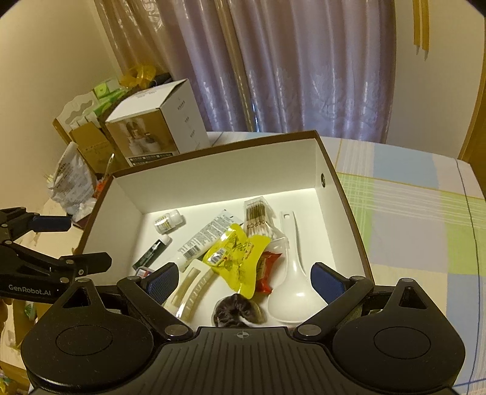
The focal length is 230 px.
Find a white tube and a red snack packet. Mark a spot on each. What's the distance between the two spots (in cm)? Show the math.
White tube: pixel (203, 240), depth ≈ 33.9 cm
Red snack packet: pixel (267, 259), depth ≈ 29.4 cm
Offset across the image ≈ 9.4 cm
Depth offset = 33.9 - 29.4 = 4.5 cm
Distance = √(offset across the image² + depth offset²) = √(9.4² + 4.5²) = 10.4 cm
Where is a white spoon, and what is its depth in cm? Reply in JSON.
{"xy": [294, 300], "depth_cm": 27.1}
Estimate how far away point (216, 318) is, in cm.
25.0
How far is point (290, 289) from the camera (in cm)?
28.3
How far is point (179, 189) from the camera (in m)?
0.378
